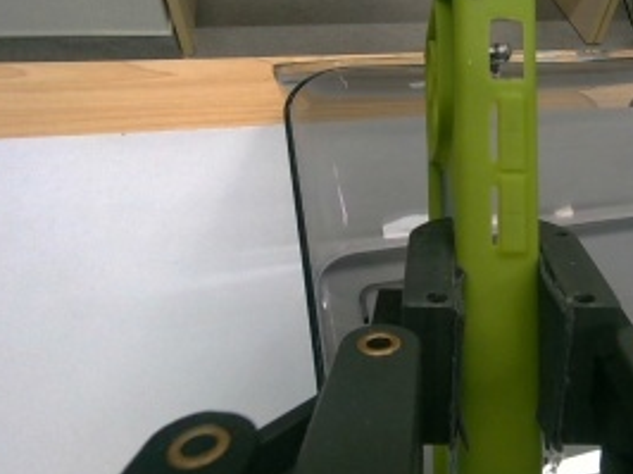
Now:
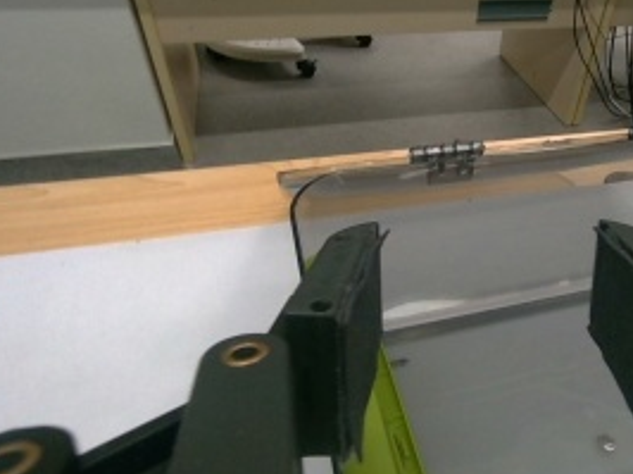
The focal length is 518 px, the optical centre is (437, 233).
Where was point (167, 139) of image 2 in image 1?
[166, 28]
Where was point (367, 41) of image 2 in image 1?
out of view
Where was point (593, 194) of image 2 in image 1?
[617, 117]
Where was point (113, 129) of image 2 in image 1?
[107, 13]
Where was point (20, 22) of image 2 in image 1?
out of view
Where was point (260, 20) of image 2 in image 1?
out of view
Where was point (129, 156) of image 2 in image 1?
[126, 43]
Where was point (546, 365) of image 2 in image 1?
hidden
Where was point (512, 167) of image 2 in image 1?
[539, 79]
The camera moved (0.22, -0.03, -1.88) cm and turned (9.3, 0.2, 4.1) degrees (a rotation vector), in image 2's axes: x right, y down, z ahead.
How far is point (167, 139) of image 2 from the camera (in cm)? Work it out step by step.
Match in image 1: (166, 28)
Lens distortion: small
With the camera's turn undone = (166, 28) rotated by (-9.3, -0.2, -4.1) degrees = (166, 138)
Shift in x = 166 - 167 = -1 px, too small to triangulate
Depth: about 134.0 cm
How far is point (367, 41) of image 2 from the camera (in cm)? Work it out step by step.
Match in image 1: out of view, so can't triangulate
Depth: about 209.0 cm
